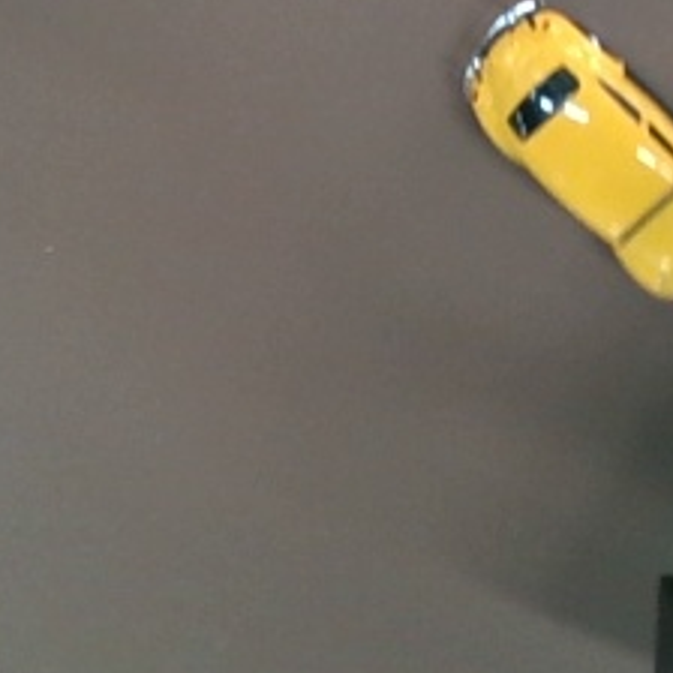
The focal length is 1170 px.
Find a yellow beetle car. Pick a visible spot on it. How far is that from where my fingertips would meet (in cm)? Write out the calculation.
Where the fingertips would meet: pixel (327, 599), depth ≈ 16.4 cm
Yellow beetle car: pixel (554, 97), depth ≈ 36.4 cm
Forward = object depth − fingertip depth = 36.4 − 16.4 = 20.0 cm
Right of the fingertips ≈ 5.8 cm
Down from the fingertips ≈ -8.4 cm
Distance = √(forward² + right² + down²) = √(20.0² + 5.8² + (-8.4)²) = 22.5 cm
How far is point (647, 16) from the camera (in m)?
0.382
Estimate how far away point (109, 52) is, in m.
0.403
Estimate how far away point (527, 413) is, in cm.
43.0
